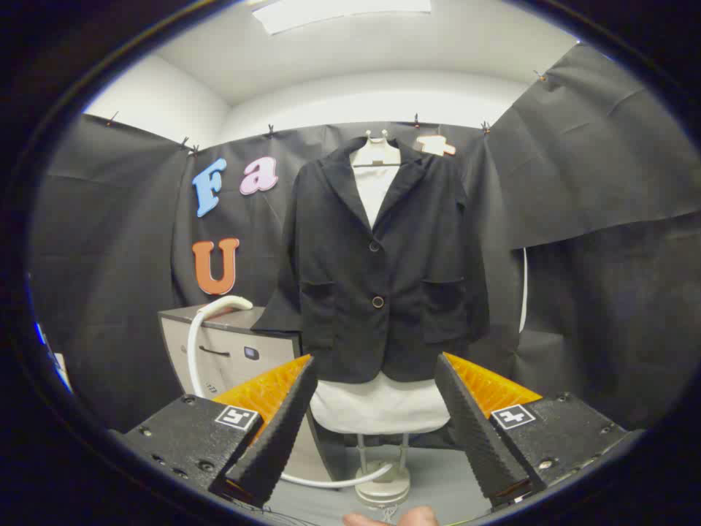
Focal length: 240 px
more remote of the white garment near <379, 405> and the grey cabinet near <234, 353> ... The grey cabinet.
nearer of pixel <482, 188> and the white hose near <191, 345> ... The white hose near <191, 345>.
which farther pixel <551, 304> or pixel <277, 321> ... Pixel <551, 304>.
the dark jacket near <381, 271> depth estimate ... 48 centimeters.
